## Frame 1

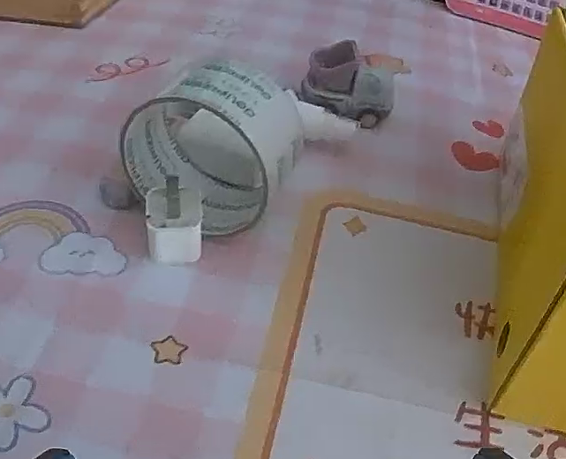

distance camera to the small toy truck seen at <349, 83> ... 43.3 centimetres
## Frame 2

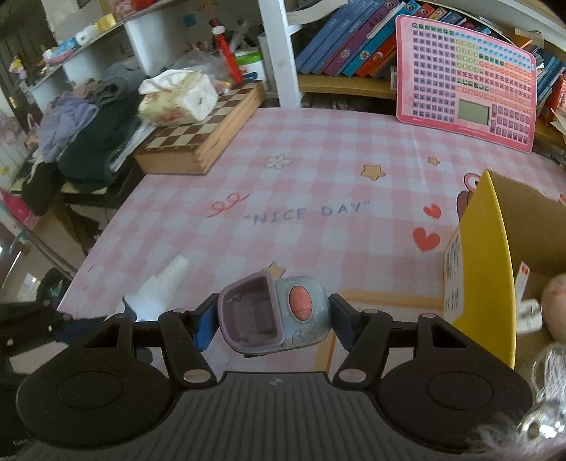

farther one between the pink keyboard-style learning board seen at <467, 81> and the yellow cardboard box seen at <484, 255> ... The pink keyboard-style learning board
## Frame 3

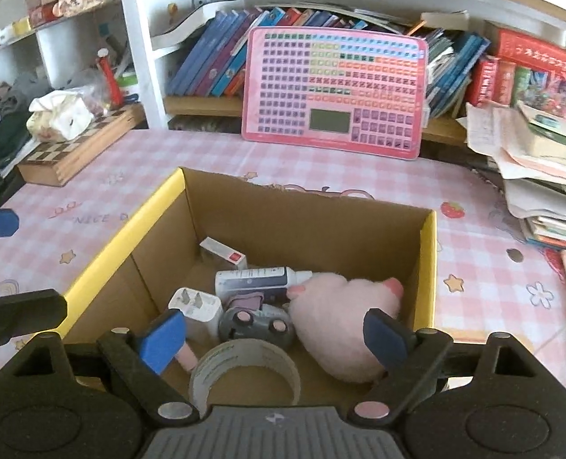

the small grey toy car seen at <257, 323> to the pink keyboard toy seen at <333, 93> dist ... 42.5 centimetres
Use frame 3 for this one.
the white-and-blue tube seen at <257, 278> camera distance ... 31.7 centimetres
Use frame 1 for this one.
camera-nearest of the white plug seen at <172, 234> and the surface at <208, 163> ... The white plug seen at <172, 234>
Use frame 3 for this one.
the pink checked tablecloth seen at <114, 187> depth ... 51.2 centimetres
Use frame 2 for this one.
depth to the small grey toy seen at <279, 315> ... 11.0 centimetres
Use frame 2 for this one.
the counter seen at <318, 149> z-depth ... 39.7 centimetres
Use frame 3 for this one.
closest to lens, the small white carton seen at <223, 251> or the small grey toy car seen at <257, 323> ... The small grey toy car
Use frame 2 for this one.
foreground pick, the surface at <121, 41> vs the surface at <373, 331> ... The surface at <373, 331>
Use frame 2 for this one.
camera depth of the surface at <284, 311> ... 11.4 centimetres
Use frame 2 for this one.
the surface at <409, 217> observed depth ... 29.1 centimetres
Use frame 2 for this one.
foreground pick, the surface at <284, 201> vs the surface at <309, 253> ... The surface at <309, 253>
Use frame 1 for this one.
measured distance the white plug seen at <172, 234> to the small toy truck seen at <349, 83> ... 18.3 centimetres
